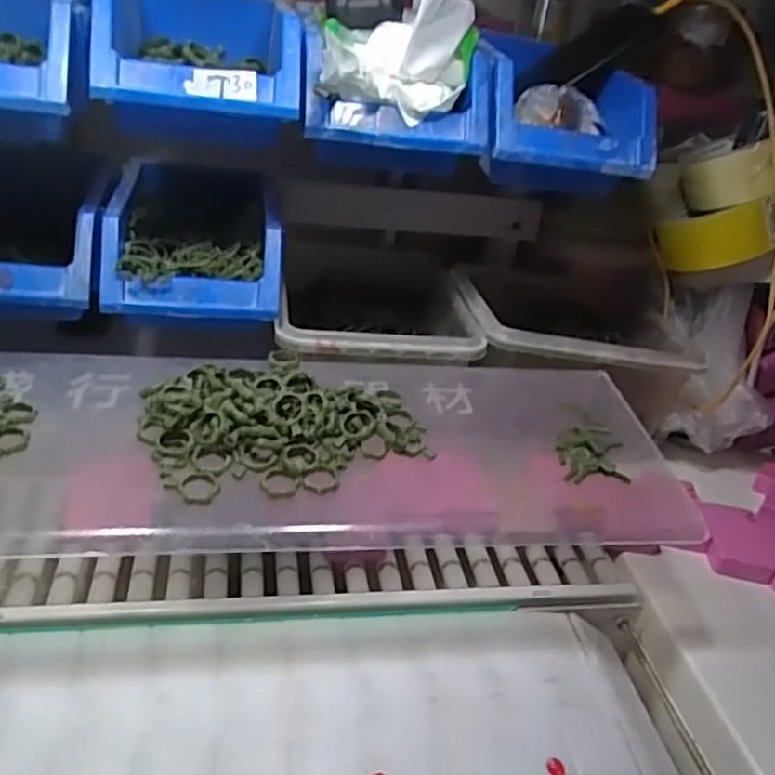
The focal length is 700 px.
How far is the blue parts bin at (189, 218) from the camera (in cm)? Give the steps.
Edge pixels: (100, 241), (282, 241)
True span ≈ 14.4 cm
Span in the image = 282 - 100 = 182 px
Distance from the camera = focal length × true span / span in the image = 700 × 14.4 / 182 = 55.4 cm
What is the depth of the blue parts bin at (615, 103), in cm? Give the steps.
Edge pixels: (490, 119), (657, 119)
True span ≈ 12.1 cm
Span in the image = 657 - 490 = 167 px
Distance from the camera = focal length × true span / span in the image = 700 × 12.1 / 167 = 50.7 cm
